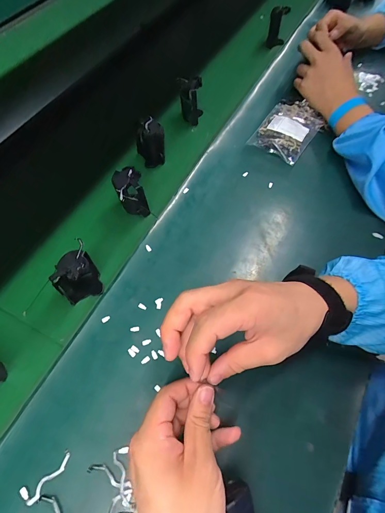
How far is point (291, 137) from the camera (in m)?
0.549
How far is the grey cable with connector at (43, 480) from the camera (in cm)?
30.1
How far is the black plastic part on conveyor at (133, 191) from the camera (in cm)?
44.3
